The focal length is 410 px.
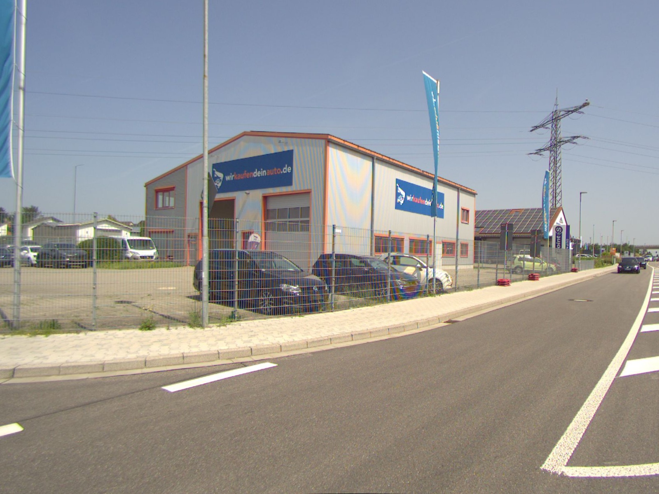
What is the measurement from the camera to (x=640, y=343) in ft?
21.9

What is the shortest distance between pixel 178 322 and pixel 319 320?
2765mm

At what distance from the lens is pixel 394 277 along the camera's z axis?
42.3 ft

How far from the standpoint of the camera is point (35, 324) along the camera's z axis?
811cm

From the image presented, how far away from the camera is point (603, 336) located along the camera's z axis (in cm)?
731

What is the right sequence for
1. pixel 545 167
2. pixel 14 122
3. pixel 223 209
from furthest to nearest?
pixel 223 209 → pixel 545 167 → pixel 14 122

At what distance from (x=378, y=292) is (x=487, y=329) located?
12.7 feet

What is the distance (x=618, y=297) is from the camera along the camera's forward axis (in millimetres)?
14063

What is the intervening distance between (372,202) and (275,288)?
17882mm

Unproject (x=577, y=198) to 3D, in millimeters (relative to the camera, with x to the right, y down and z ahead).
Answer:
(24645, -4670, 38672)

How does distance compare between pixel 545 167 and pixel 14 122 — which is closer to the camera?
pixel 14 122

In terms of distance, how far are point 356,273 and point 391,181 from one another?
18.2m

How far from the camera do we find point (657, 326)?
8.28 metres

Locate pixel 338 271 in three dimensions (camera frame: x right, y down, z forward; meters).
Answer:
(0.25, 0.58, 10.21)

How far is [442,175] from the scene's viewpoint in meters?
34.4

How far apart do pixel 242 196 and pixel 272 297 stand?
60.4ft

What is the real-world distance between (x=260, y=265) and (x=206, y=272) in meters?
1.12

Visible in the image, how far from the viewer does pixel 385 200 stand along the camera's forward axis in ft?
89.6

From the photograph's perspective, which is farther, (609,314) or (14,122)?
(609,314)

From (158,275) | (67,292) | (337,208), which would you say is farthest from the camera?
(337,208)

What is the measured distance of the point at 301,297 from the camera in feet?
31.4

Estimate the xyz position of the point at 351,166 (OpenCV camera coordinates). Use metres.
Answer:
(1.34, -4.62, 24.27)
